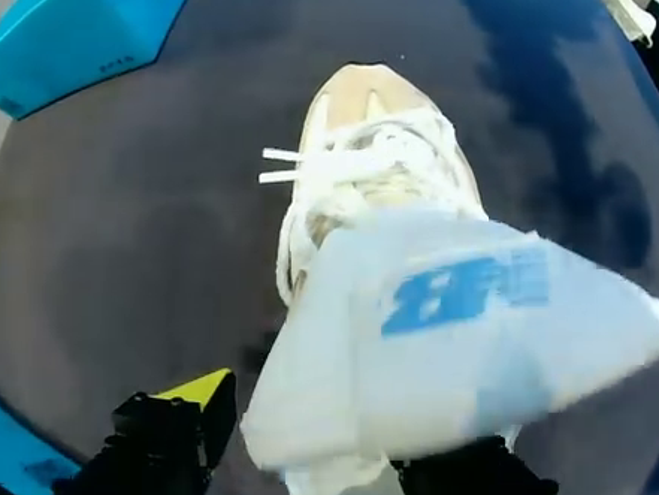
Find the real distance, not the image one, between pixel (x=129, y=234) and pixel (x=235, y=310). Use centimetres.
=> 11.0 centimetres
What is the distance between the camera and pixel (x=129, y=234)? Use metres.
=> 0.212 metres
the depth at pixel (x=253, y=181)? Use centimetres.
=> 21.1 centimetres
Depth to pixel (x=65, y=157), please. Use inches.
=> 9.4 inches
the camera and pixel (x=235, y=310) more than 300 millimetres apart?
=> no
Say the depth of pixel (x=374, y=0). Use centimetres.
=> 24.5 centimetres
